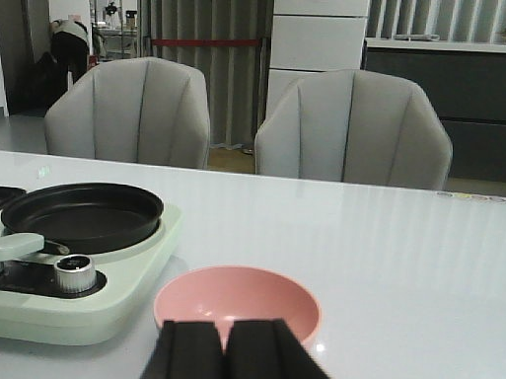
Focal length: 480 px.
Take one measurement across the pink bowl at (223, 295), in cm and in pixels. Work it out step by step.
True span ~ 13.0 cm
Edge pixels: (154, 307), (319, 307)
Span in pixels = 319 - 154 = 165 px
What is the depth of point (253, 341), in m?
0.107
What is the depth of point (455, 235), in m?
0.671
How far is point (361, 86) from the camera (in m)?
1.298
